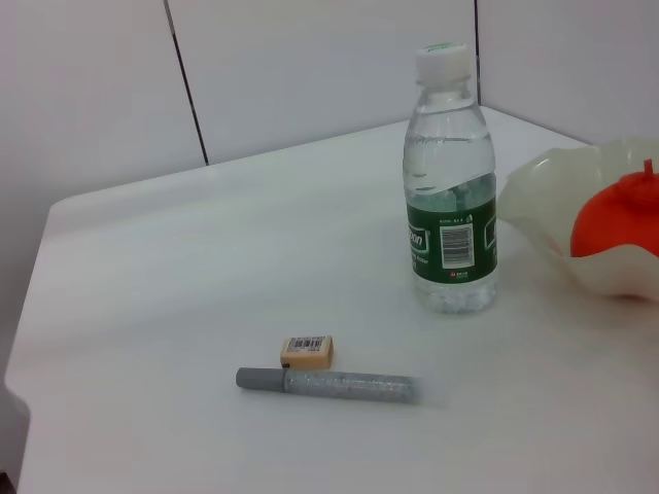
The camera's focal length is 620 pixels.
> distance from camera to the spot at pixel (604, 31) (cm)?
That's 63.2 cm.
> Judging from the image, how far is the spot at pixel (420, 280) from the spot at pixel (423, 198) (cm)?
It comes to 6.7 cm.
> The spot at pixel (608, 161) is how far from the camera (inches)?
20.7 in.
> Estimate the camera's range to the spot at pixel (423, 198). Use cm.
About 39.8 cm.
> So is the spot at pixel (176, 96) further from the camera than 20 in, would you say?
yep
